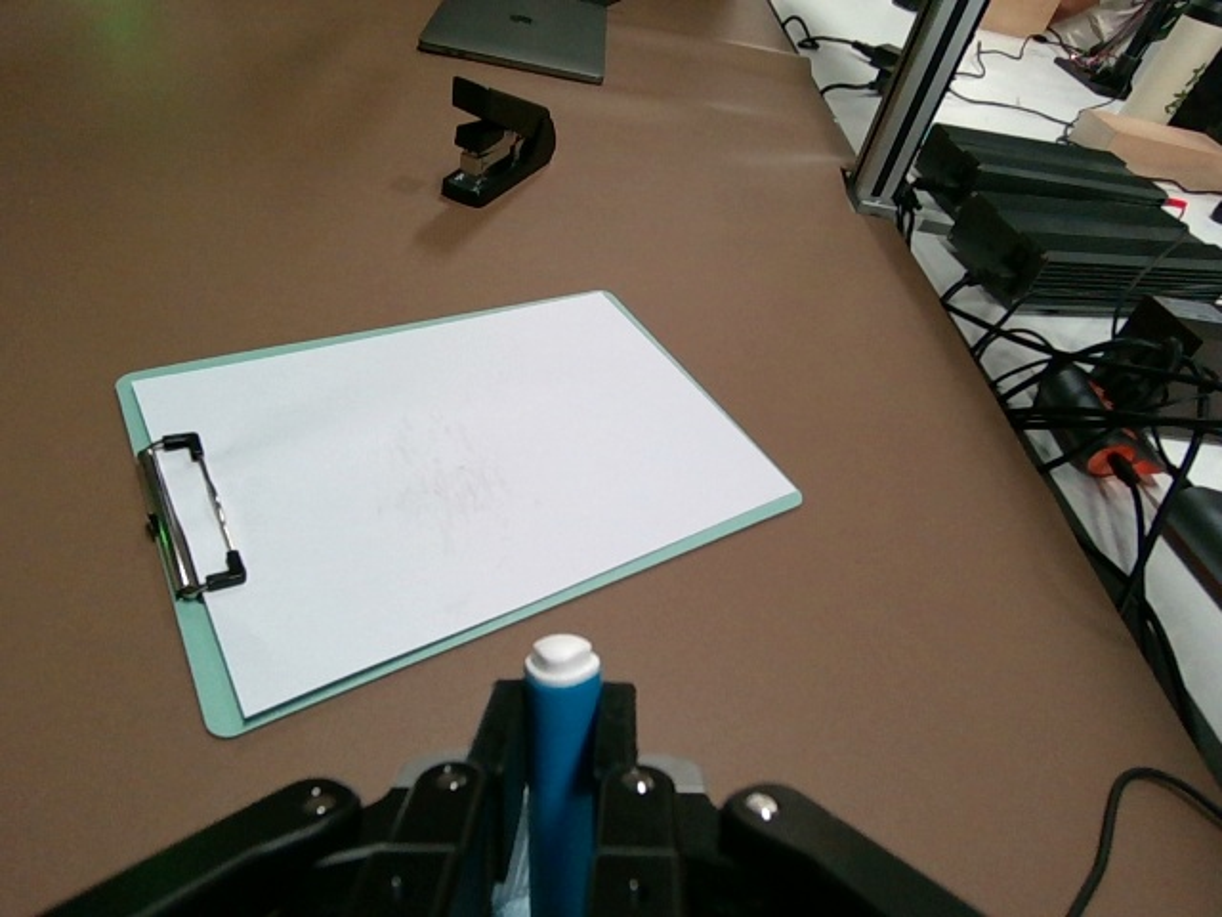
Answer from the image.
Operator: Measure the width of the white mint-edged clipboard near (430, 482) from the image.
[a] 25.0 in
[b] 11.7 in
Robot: [b] 11.7 in
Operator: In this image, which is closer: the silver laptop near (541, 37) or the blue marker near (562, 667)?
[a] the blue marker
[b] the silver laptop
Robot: [a] the blue marker
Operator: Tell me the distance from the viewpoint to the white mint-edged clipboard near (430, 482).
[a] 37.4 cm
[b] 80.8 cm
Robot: [a] 37.4 cm
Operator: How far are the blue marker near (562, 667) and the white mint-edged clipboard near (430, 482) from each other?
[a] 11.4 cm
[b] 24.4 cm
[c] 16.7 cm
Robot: [b] 24.4 cm
